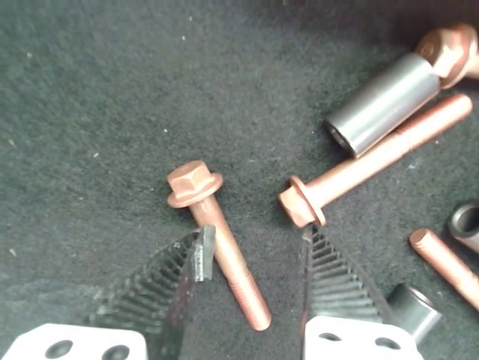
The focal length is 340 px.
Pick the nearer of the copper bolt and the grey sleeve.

The grey sleeve

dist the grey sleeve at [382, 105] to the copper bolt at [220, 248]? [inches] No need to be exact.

~3 in

